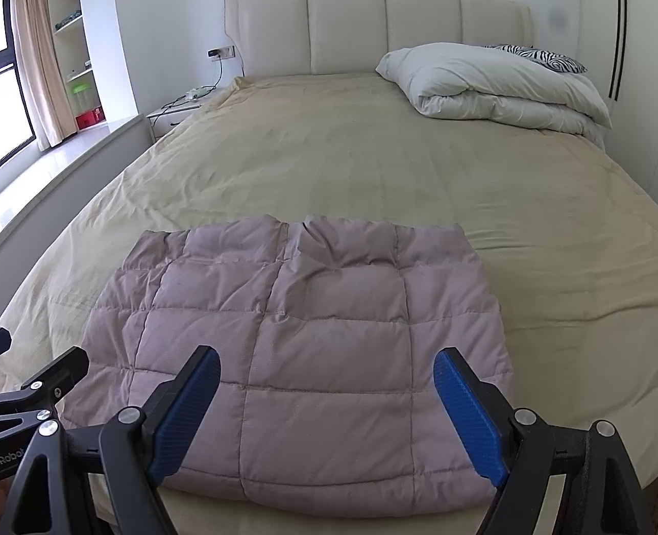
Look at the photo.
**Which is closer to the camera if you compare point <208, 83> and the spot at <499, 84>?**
the spot at <499, 84>

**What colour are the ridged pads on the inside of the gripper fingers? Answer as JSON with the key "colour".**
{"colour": "blue"}

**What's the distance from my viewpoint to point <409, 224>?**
55.9 cm

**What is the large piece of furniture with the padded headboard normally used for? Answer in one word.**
Sleeping

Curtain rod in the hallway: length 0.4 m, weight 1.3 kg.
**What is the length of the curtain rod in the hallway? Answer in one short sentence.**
The curtain rod in the hallway is 0.4 m long.

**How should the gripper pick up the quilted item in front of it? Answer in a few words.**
Pinch its edges and lift gently.

